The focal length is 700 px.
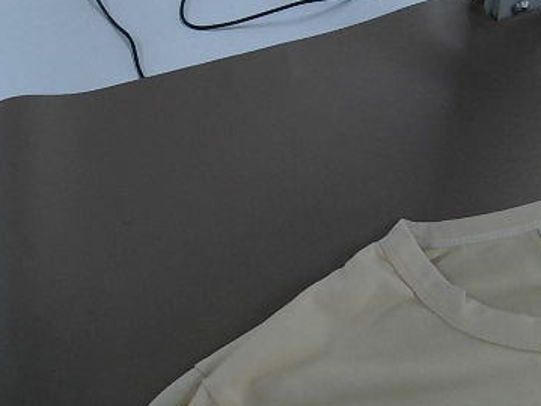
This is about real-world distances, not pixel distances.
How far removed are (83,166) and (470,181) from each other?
23.5 cm

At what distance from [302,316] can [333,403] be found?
0.146ft

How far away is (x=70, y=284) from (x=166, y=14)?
0.367 metres

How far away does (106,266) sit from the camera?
39.8cm

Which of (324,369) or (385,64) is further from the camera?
(385,64)

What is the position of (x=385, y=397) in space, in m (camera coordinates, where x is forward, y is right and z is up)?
(0.335, 0.054, -0.093)

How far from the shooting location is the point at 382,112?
43.5cm

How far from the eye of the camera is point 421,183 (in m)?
0.402

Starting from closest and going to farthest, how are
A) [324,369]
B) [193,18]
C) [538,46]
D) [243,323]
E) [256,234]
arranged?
[324,369], [243,323], [256,234], [538,46], [193,18]

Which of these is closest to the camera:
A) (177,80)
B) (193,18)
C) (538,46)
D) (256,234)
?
(256,234)

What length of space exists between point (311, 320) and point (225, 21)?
393mm

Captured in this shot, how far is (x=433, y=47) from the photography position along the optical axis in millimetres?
458

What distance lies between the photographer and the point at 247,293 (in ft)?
1.236

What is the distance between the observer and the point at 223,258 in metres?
0.391

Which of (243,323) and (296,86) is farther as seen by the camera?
(296,86)

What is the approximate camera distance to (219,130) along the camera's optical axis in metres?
0.445

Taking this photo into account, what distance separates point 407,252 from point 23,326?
21.6 centimetres

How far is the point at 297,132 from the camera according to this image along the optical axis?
435 millimetres

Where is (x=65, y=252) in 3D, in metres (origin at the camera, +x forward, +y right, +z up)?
(0.406, -0.122, -0.030)

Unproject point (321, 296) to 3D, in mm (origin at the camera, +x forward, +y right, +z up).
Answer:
(355, 26, -47)

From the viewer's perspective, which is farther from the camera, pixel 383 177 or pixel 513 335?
pixel 383 177

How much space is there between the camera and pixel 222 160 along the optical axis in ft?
1.414

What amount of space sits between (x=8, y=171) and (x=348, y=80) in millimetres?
230
